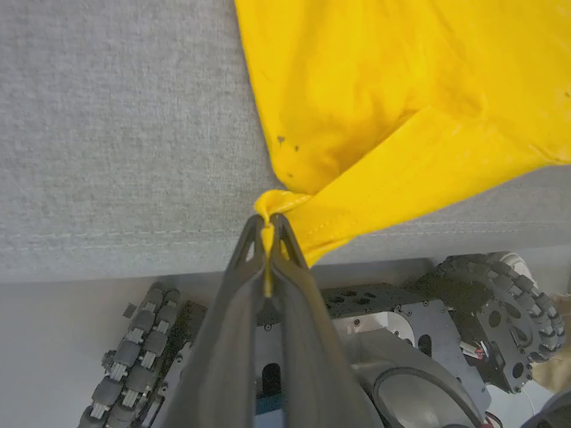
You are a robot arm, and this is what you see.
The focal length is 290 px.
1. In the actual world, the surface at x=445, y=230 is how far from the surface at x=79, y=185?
about 212 mm
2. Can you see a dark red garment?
no
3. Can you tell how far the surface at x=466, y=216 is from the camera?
about 203 mm
